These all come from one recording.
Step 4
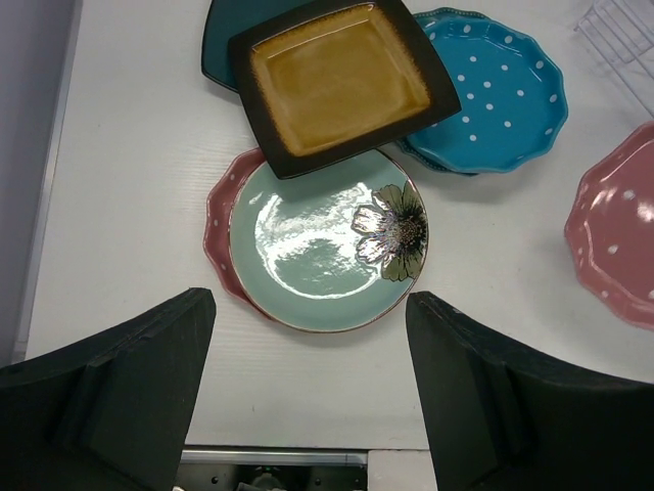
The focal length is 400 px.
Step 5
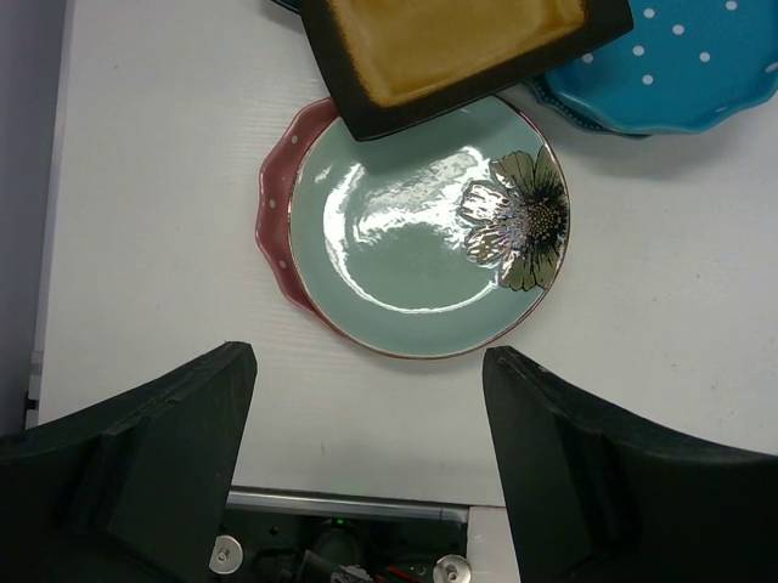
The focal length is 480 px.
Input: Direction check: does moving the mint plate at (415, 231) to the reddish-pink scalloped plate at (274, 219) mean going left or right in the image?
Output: Left.
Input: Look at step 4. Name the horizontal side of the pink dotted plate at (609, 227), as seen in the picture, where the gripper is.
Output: Left.
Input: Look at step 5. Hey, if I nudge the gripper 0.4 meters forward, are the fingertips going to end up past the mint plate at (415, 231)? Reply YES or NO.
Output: YES.
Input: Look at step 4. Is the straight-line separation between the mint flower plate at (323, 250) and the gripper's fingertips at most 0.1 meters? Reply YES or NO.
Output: NO.
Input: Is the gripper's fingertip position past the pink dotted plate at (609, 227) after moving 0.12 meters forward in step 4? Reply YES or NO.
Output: NO.
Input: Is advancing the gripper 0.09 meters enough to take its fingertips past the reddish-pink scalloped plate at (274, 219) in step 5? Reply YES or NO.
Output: NO.
